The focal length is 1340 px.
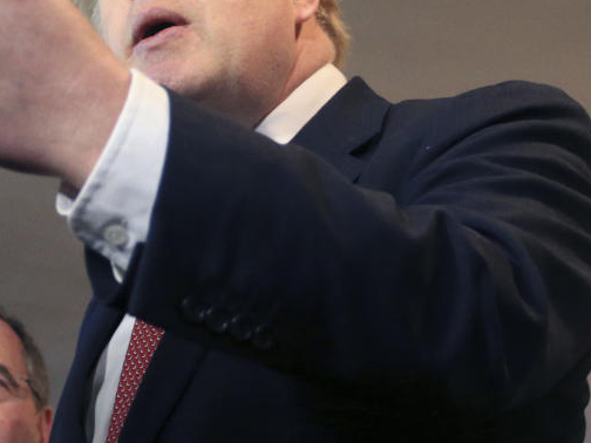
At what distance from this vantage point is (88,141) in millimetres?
605

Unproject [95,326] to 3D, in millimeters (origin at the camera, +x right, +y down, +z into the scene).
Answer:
(-161, 85, 1077)

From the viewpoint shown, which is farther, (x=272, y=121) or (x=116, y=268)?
(x=272, y=121)

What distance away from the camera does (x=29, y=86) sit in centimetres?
60

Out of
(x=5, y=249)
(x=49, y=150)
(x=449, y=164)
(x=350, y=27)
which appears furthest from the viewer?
(x=5, y=249)

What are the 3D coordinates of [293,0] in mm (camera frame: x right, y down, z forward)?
(-2, -214, 1299)

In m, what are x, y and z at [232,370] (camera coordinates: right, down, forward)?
(-0.04, 0.09, 0.82)

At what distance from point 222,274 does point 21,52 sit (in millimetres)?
135

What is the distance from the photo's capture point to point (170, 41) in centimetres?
105

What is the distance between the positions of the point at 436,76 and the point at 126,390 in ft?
10.2

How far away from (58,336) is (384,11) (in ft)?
9.62

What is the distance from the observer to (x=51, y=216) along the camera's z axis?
4.89m

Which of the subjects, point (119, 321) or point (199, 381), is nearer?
point (199, 381)

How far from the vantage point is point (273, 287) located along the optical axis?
0.62m

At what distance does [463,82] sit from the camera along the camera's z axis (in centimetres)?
396

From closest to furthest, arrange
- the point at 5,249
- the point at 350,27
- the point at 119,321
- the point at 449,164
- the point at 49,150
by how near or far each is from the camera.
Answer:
the point at 49,150 → the point at 449,164 → the point at 119,321 → the point at 350,27 → the point at 5,249

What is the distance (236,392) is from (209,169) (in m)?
0.23

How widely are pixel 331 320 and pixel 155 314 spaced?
8 cm

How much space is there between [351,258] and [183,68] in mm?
459

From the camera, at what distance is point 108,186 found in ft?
1.98

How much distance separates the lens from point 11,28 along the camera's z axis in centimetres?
59

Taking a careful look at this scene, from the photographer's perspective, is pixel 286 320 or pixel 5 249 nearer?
pixel 286 320

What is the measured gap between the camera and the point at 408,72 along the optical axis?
12.9 feet
